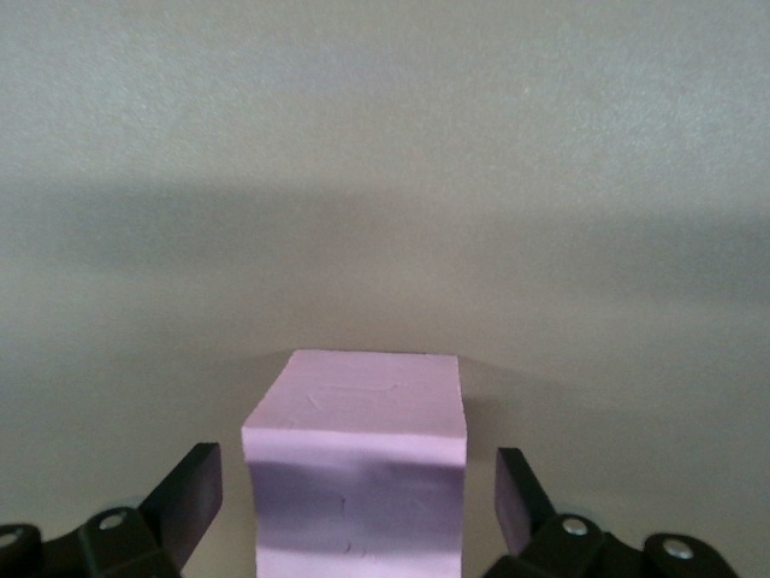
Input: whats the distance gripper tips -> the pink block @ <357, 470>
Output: Something like 1.6in.
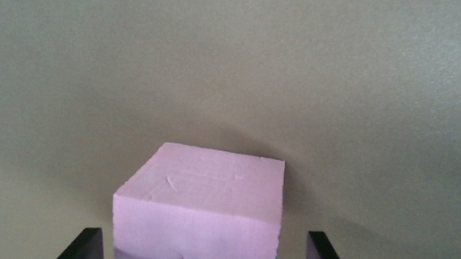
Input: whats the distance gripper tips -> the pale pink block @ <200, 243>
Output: Something like 1.6in.
